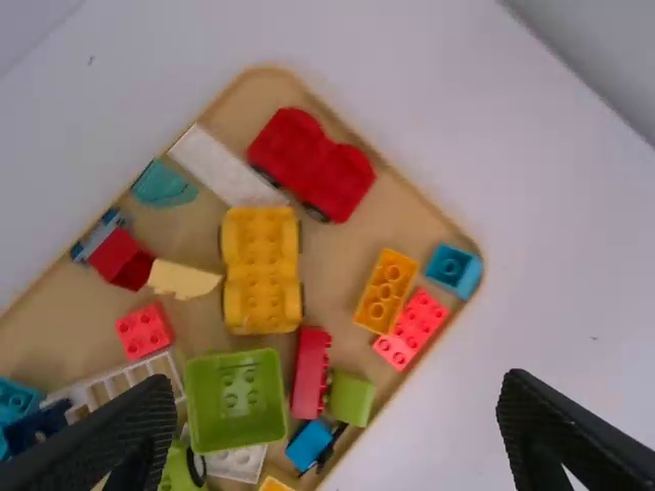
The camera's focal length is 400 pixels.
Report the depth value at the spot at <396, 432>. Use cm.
33.3 centimetres, roughly.
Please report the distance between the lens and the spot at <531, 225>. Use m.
0.361 metres from the camera.
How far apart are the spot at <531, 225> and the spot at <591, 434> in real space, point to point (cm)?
It's about 33.1 centimetres.
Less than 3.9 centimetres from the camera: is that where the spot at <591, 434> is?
no
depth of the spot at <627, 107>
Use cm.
The camera is 38.7 centimetres from the spot at <627, 107>.
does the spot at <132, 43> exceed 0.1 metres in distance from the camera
yes
